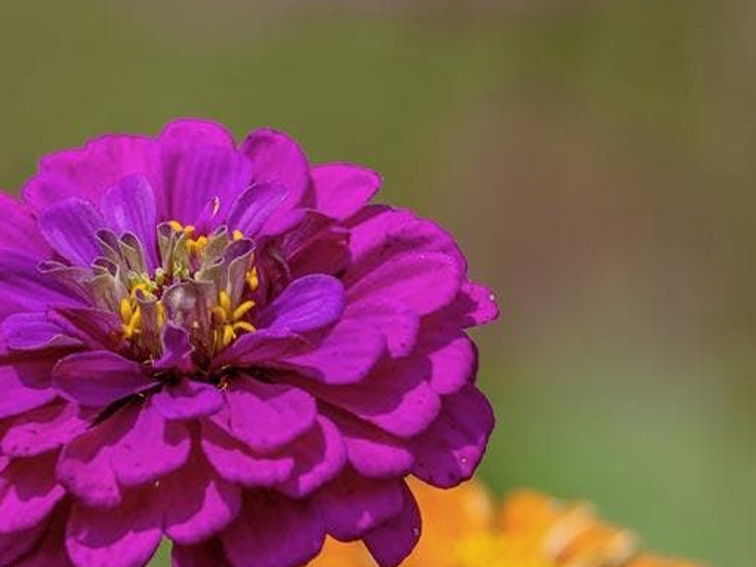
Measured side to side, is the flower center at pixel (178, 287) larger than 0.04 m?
No.
